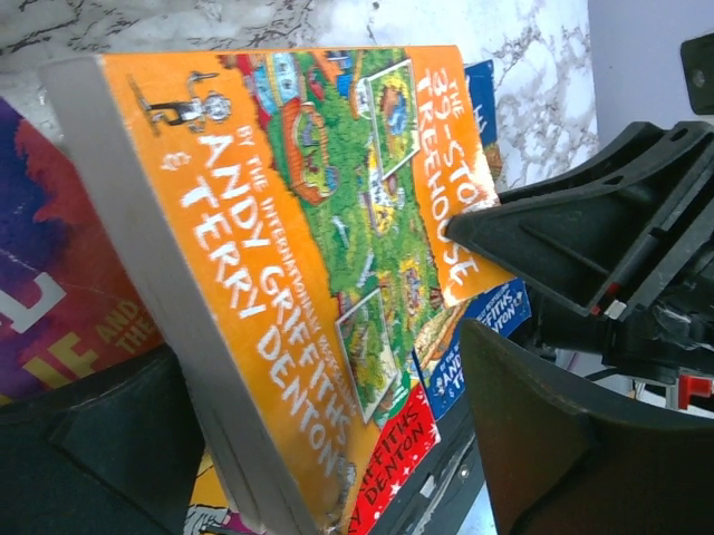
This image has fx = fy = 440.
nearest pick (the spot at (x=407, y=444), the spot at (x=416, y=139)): The spot at (x=416, y=139)
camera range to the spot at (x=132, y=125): 8.3 cm
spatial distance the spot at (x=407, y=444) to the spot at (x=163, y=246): 21.5 cm
